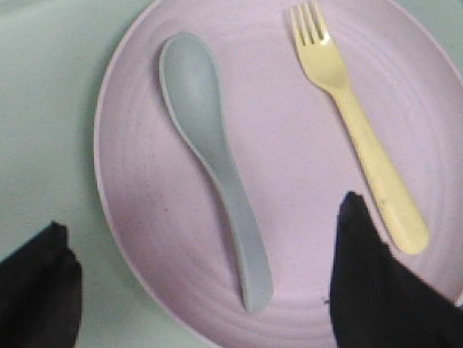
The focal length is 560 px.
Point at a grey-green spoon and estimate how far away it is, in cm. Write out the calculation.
Location: (189, 74)
Edges: (177, 35), (251, 311)
Apparent size = √((251 - 177)² + (311 - 35)²) = 286 px
Actual size ≈ 14.6 cm
Distance = focal length × actual size / apparent size = 560 × 14.6 / 286 = 28.6 cm
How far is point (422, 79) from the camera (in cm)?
34.4
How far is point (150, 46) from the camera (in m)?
0.300
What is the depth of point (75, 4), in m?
0.301
